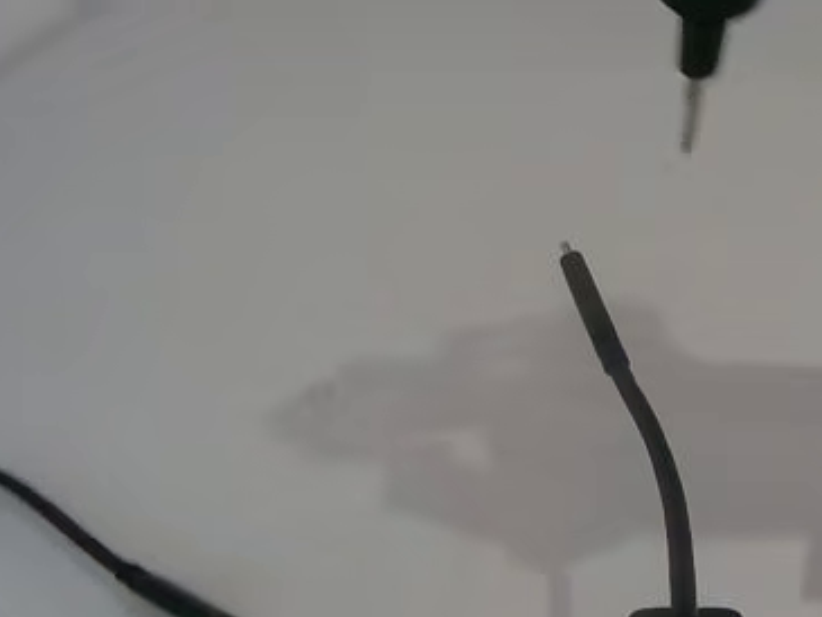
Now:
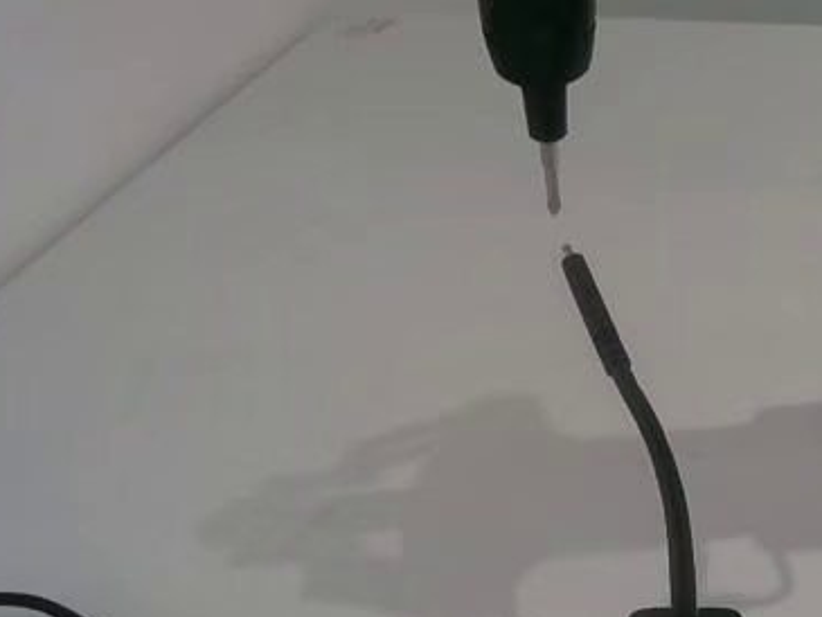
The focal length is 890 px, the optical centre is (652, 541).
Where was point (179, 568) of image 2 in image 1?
[151, 451]
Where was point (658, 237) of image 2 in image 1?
[711, 132]
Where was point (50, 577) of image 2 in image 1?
[3, 447]
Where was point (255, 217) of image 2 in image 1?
[258, 63]
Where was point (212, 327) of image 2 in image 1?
[204, 182]
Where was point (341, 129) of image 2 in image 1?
out of view
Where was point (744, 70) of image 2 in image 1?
out of view
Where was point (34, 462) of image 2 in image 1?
out of view
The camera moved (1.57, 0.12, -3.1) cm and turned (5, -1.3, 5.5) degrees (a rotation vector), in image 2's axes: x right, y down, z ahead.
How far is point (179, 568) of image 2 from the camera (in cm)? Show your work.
Match in image 1: (151, 451)
Lens distortion: small
Corrected for the turn = (151, 451) rotated by (-5, 1.3, -5.5) degrees = (176, 576)
Disparity in y = 576 − 568 = 8 px, too small to triangulate
Depth by eye ≈ 31.3 cm
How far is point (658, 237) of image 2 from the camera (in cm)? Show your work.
Match in image 1: (711, 132)
Lens distortion: small
Corrected for the turn = (711, 132) rotated by (-5, 1.3, -5.5) degrees = (694, 218)
Disparity in x = 694 − 658 = 36 px
Pixels from centre = 694 − 652 = 42 px
Depth = (focal length × move right − pixels from centre × move ahead) ÷ disparity = (890 × 1.57 − 42 × (-3.1)) ÷ 36 = (1397.3 − (-130.2)) ÷ 36 = 1527.5 ÷ 36 = 42.4 cm
